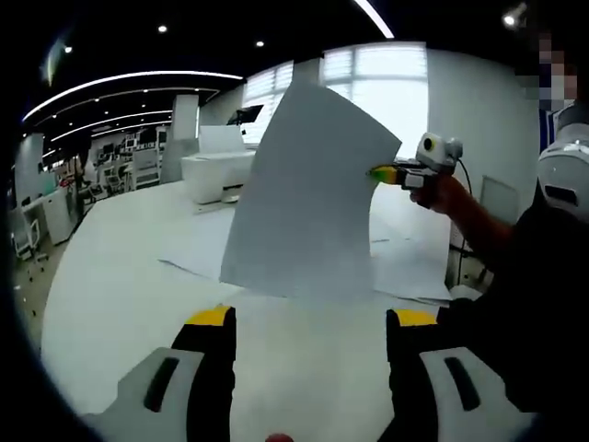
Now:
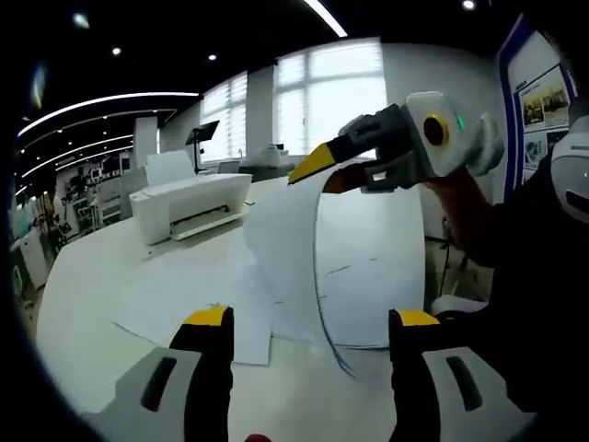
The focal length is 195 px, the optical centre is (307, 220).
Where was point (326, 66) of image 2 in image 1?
[372, 65]
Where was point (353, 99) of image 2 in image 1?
[397, 101]
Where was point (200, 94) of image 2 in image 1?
[244, 78]
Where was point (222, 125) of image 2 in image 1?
[265, 110]
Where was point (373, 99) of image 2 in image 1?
[416, 104]
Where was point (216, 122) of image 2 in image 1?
[260, 107]
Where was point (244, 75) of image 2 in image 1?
[290, 64]
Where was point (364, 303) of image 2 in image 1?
[398, 268]
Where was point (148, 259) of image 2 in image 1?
[198, 214]
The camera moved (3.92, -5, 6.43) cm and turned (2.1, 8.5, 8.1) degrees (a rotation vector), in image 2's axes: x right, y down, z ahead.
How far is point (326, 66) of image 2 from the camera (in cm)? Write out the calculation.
Same point in image 1: (372, 65)
Lens distortion: too large to triangulate
Estimated depth ≈ 209.6 cm
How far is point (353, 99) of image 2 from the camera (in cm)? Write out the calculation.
Same point in image 1: (397, 101)
Lens distortion: too large to triangulate
Estimated depth ≈ 210.8 cm
